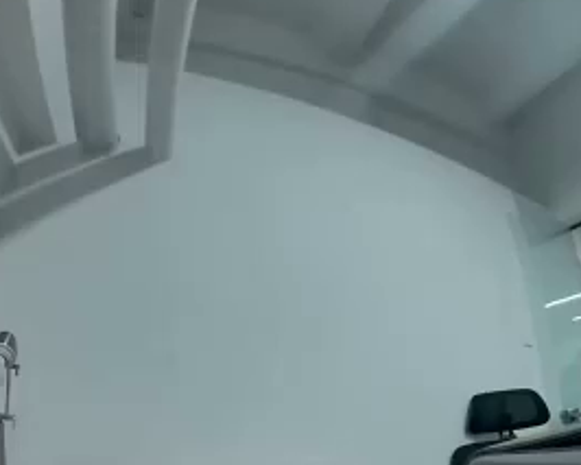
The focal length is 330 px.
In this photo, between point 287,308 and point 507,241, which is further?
point 507,241

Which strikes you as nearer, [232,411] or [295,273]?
[232,411]

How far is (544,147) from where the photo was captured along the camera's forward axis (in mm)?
2507

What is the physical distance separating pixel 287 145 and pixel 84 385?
3.800ft

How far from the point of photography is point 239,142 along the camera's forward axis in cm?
134.2

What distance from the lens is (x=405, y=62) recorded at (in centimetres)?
235.8

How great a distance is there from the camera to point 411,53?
2.290 meters

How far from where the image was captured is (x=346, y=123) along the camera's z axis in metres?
1.654

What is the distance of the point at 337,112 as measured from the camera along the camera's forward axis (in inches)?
65.92

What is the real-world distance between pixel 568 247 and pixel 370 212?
1849 millimetres

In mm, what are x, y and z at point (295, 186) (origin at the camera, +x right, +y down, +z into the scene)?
(21, -183, 1333)

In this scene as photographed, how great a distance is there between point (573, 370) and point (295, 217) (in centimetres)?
190.1

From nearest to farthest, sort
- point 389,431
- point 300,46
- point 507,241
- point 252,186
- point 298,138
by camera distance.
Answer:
point 389,431
point 252,186
point 298,138
point 507,241
point 300,46

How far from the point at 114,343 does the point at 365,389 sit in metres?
0.814

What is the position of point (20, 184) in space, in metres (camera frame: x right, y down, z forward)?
(-0.889, -0.201, 0.964)

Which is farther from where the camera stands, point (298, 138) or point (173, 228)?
point (298, 138)

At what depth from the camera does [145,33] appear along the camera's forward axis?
149.9cm

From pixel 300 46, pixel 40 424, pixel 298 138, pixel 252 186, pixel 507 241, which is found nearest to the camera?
pixel 40 424

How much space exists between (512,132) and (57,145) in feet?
11.418

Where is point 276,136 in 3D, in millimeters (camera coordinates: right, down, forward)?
(-62, -412, 1433)

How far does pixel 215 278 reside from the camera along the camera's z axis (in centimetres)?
103.2

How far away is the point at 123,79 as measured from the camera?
1.317 meters

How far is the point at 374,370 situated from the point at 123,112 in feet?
4.443
